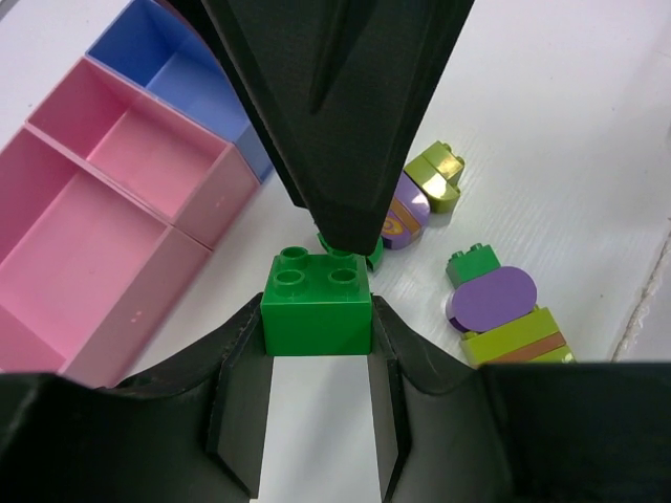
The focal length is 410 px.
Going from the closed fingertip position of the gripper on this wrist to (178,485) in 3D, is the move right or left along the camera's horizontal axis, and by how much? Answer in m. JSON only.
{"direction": "left", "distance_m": 0.018}

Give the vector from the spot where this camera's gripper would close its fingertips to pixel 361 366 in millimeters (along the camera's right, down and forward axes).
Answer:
(24, 72, 175)

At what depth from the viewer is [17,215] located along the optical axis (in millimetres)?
361

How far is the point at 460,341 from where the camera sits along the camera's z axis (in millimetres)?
315

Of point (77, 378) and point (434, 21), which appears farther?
point (77, 378)

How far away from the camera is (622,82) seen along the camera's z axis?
0.364 m

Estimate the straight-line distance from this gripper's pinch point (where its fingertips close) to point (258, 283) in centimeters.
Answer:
21.0

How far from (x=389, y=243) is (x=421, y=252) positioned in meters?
0.034

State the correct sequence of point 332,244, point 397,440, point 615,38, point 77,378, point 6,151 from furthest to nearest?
point 615,38, point 6,151, point 77,378, point 332,244, point 397,440

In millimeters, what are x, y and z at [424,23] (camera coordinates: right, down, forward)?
(17, -47, 84)

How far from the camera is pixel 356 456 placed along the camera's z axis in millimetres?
308

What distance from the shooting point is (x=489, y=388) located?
0.125ft

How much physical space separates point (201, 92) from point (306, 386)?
294 mm

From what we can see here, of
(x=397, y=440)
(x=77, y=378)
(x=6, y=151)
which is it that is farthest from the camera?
(x=6, y=151)

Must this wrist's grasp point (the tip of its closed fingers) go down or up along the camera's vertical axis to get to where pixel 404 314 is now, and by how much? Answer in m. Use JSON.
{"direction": "down", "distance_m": 0.032}

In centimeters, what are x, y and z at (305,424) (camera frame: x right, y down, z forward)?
(-2.6, 13.4, 31.7)

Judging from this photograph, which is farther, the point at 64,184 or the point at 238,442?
the point at 64,184

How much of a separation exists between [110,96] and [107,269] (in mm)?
162

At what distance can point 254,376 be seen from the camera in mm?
107

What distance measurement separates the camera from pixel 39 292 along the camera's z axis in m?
0.363

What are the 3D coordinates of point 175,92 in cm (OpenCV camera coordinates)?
(-16.2, -15.7, 40.3)

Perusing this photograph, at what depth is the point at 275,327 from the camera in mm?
118

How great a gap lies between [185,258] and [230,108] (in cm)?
15.8

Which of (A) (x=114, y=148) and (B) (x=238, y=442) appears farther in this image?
(A) (x=114, y=148)

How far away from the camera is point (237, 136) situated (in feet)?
0.992

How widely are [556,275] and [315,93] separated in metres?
0.305

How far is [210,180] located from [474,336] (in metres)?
0.223
